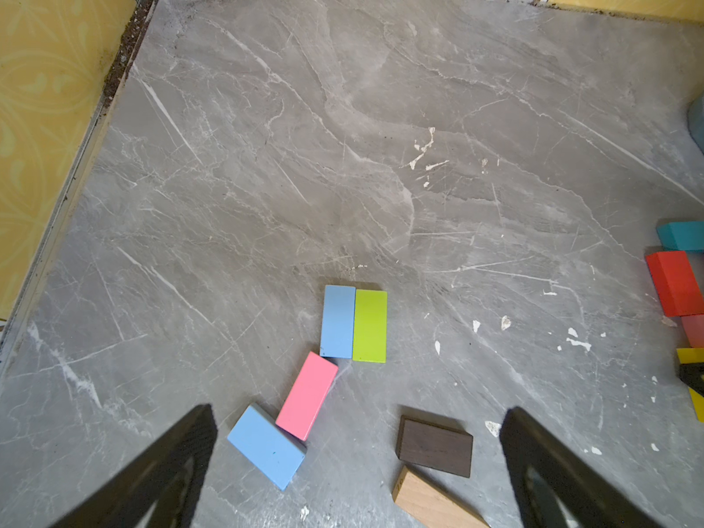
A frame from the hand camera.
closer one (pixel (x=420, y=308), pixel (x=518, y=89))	pixel (x=420, y=308)
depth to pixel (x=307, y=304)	29 cm
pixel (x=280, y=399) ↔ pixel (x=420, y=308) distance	15 cm
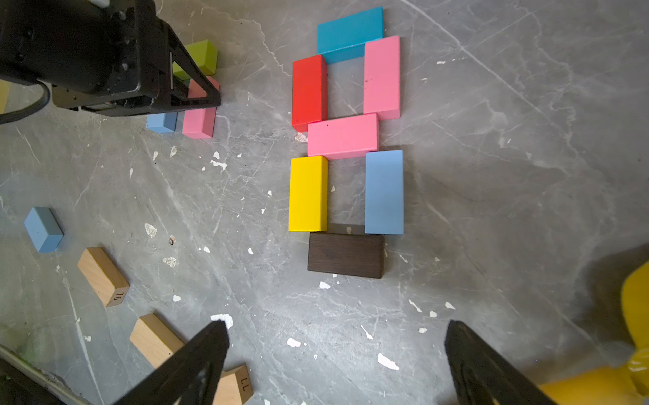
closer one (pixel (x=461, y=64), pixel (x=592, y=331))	pixel (x=592, y=331)
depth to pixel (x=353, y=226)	19 cm
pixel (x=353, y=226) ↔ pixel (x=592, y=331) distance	16 cm
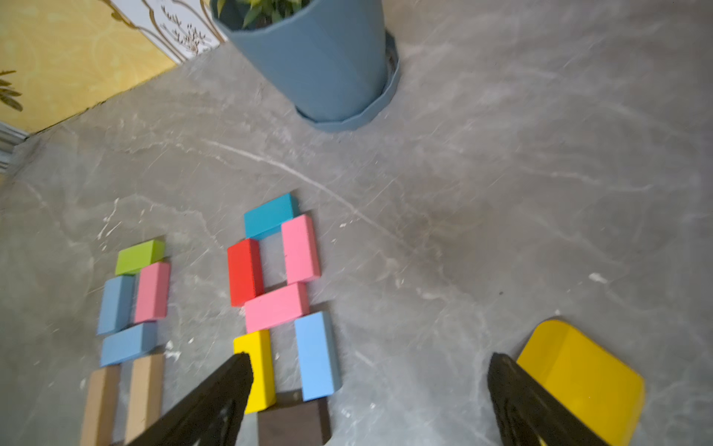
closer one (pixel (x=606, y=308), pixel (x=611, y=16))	pixel (x=606, y=308)
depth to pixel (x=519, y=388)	8 cm
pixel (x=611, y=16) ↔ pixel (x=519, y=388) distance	33 cm
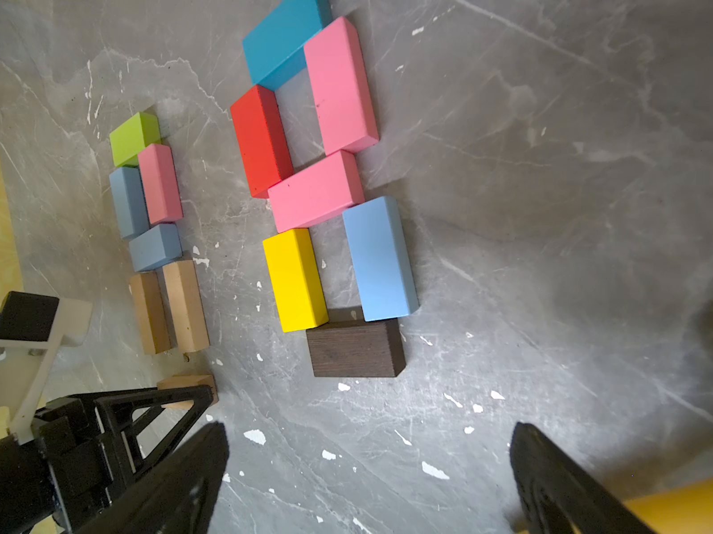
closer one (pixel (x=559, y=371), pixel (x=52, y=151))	pixel (x=559, y=371)
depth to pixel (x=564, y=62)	12 cm
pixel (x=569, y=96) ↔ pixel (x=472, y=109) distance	4 cm
